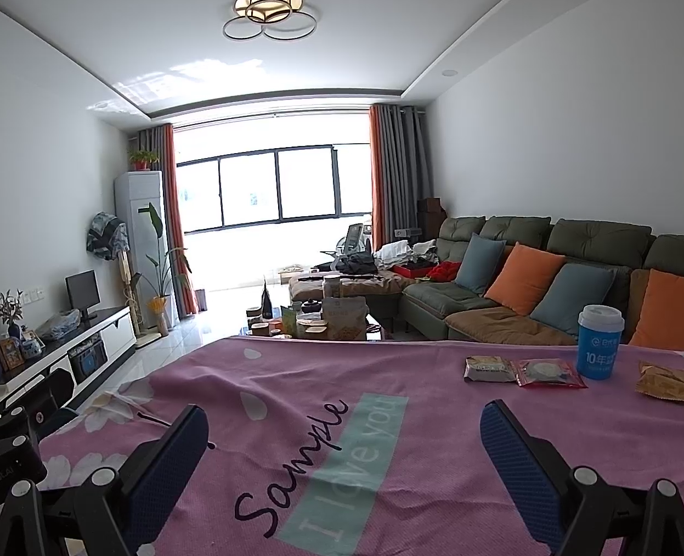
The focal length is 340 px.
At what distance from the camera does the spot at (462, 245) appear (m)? 2.549 m.
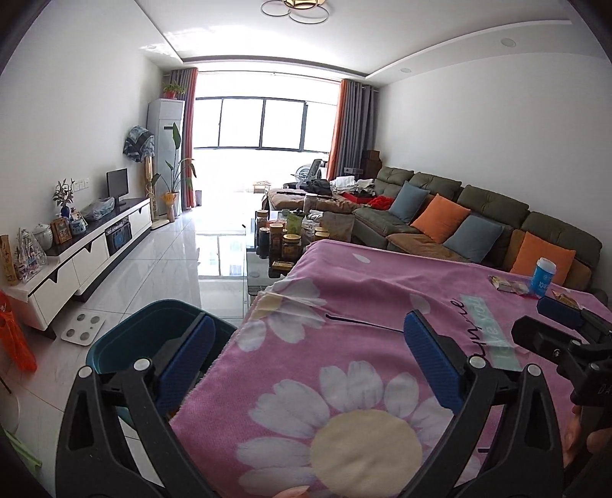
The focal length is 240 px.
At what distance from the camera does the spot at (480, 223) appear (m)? 1.339 m.
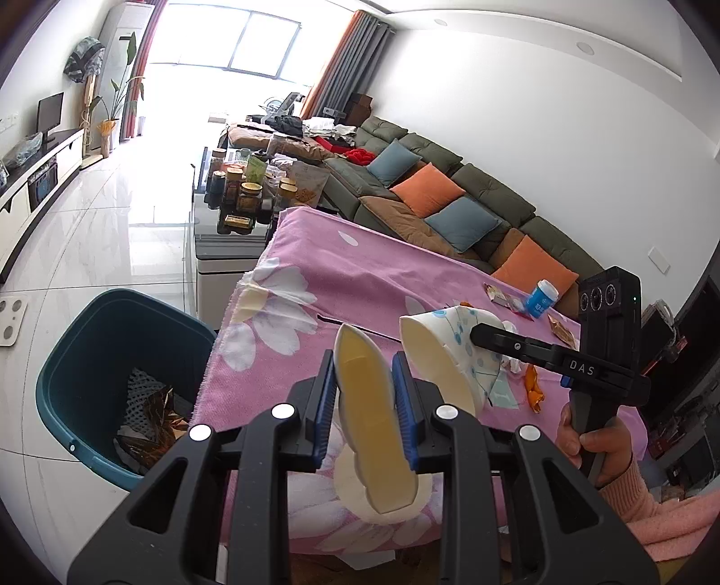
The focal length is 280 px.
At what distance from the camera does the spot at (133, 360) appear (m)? 0.268 m.
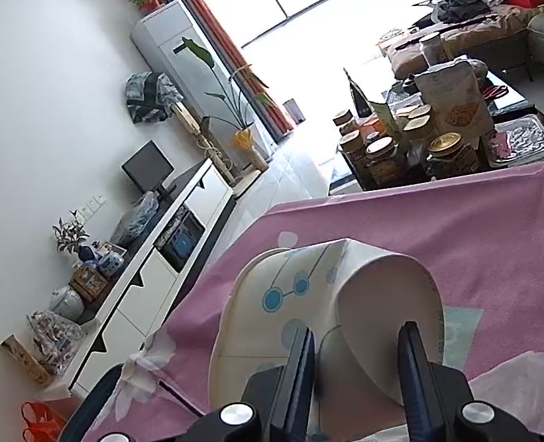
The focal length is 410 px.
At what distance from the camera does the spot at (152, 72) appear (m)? 3.027 m.
